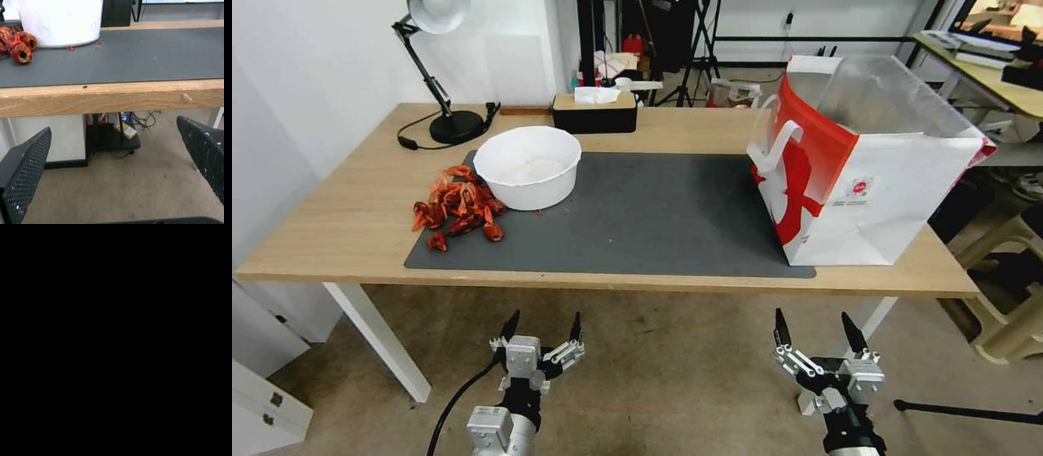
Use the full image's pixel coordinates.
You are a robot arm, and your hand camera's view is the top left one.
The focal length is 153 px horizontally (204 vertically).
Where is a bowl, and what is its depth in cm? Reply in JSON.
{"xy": [60, 22], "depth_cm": 30.9}
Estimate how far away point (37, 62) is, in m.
0.262
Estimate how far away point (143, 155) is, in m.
1.205
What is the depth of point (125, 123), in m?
1.392
